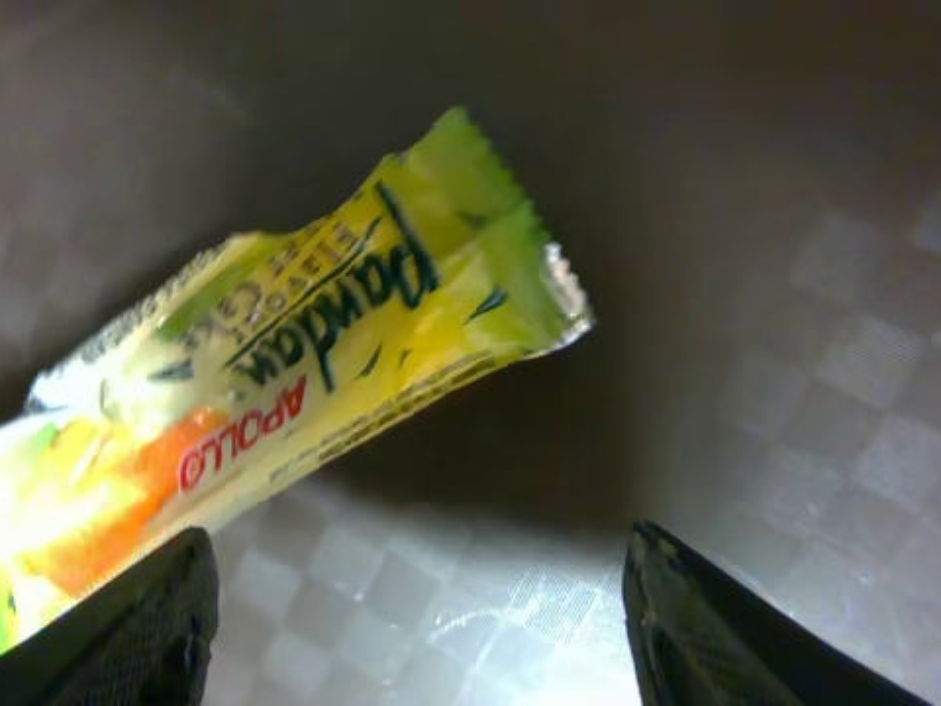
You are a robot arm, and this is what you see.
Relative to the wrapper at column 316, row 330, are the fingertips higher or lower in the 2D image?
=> lower
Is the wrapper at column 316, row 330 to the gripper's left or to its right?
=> left
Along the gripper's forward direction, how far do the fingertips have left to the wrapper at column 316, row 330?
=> approximately 22 mm
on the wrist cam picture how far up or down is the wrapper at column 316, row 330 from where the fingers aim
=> 32 mm up
